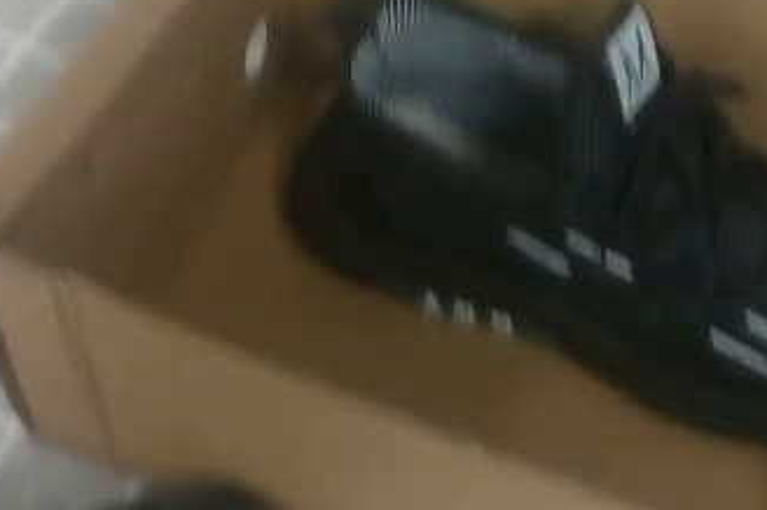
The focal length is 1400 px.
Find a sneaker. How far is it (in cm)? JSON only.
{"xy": [522, 181], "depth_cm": 48.1}
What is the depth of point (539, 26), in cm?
52.9
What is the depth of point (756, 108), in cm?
51.7
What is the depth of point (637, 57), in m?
0.469
